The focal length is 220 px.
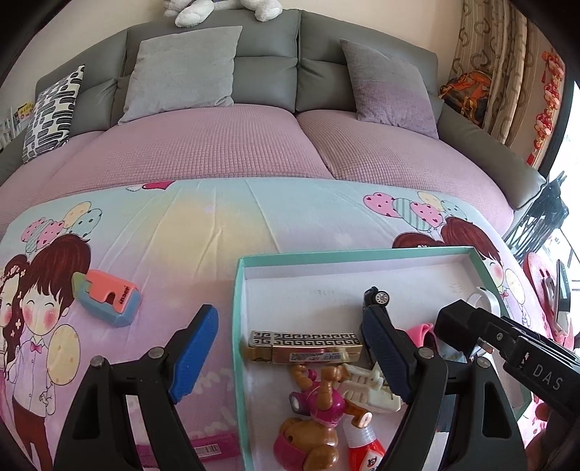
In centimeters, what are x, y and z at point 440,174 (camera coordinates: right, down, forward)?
(38.3, -18.9, 44.5)

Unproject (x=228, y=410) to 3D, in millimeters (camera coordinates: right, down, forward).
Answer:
(-44, 116, 126)

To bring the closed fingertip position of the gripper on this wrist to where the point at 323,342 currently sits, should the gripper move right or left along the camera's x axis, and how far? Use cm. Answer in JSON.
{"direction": "right", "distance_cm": 2.4}

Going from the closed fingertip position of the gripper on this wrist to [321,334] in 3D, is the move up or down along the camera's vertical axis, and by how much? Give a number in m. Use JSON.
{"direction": "down", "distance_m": 0.034}

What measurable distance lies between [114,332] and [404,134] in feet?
2.807

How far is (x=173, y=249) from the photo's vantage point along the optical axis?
0.680 ft

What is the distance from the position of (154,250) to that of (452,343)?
304 mm

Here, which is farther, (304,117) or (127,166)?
(304,117)

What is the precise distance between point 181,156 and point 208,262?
0.265m

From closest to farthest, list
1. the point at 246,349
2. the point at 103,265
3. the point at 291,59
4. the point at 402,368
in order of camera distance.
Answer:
the point at 402,368 < the point at 246,349 < the point at 103,265 < the point at 291,59

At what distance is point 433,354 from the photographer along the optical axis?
0.064 m

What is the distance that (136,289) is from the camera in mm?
160

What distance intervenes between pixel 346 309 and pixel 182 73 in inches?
31.13

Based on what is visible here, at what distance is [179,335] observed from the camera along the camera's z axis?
77 mm

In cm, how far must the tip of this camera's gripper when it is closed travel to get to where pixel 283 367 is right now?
5.6

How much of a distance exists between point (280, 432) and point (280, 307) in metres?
0.102

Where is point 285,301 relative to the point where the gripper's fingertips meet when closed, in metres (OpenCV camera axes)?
(-0.003, 0.010, 0.056)

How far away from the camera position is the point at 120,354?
0.132 m

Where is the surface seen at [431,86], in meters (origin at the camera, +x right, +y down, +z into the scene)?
(0.766, -0.880, 0.769)

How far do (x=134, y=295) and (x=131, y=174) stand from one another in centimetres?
27.7

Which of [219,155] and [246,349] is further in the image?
[219,155]

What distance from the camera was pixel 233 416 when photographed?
12.4cm

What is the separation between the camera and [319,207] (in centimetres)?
27.6

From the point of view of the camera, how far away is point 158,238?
0.214 m

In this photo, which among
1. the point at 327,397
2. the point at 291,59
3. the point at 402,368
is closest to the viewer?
the point at 402,368

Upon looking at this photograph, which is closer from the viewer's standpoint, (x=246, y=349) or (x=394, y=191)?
(x=246, y=349)

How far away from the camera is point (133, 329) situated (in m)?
0.149
